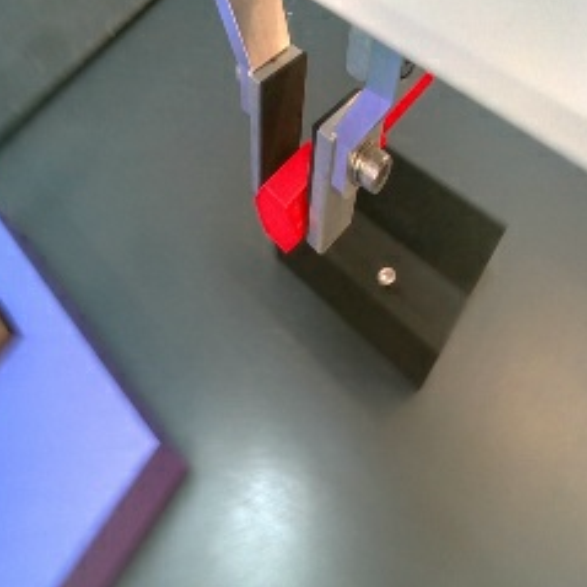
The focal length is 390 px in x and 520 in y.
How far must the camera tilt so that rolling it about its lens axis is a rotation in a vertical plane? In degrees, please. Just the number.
63
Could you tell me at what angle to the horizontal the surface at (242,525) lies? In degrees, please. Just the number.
0
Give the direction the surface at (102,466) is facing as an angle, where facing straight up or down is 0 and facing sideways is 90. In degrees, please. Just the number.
0
